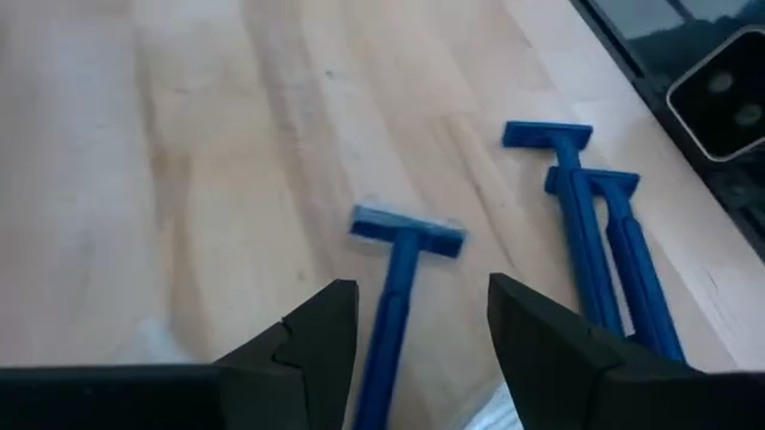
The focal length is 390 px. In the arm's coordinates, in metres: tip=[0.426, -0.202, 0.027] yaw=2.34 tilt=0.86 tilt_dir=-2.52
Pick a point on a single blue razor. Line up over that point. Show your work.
Single blue razor: pixel (401, 258)
Spot straight below the gripper: (408, 304)
Error right in the image ≈ -0.002 m
Error up in the image ≈ 0.016 m
Image right, in the arm's axes = (cos(yaw), sin(yaw)) = (cos(2.34), sin(2.34)) = (-0.696, 0.718)
Image up, in the arm's axes = (-sin(yaw), cos(yaw)) = (-0.718, -0.696)
Move = error right · image right + error up · image up = -0.002 · (-0.696, 0.718) + 0.016 · (-0.718, -0.696) = (-0.010, -0.013) m
New position = tip + move = (0.426, -0.202) + (-0.010, -0.013) = (0.416, -0.215) m
Distance to move = √((-0.010)² + (-0.013)²) = 0.016 m
Lined up to begin with (within 0.02 m)? 0.016 < 0.02, so yes
